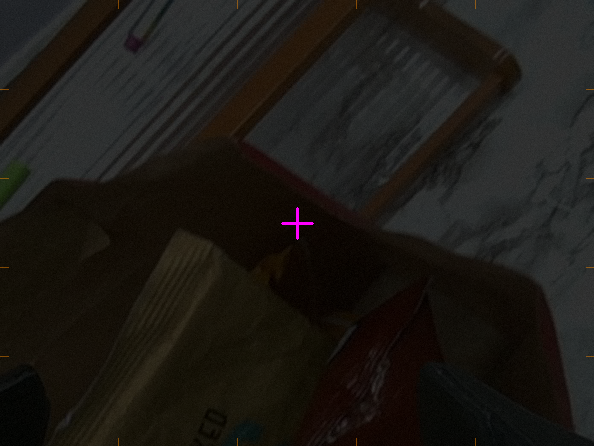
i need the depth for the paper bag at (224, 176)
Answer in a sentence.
The paper bag at (224, 176) sits about 25.5 centimeters away.
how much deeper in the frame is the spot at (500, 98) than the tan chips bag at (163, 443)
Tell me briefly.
Roughly 25.4 centimeters.
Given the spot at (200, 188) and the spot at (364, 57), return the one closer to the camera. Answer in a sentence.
The spot at (200, 188) is nearer.
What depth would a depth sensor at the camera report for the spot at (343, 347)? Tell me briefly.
25.4 centimeters from the camera.
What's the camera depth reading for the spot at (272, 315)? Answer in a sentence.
It's roughly 26.8 centimeters from the lens.
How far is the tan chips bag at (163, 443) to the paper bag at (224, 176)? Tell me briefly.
Around 10.3 centimeters.
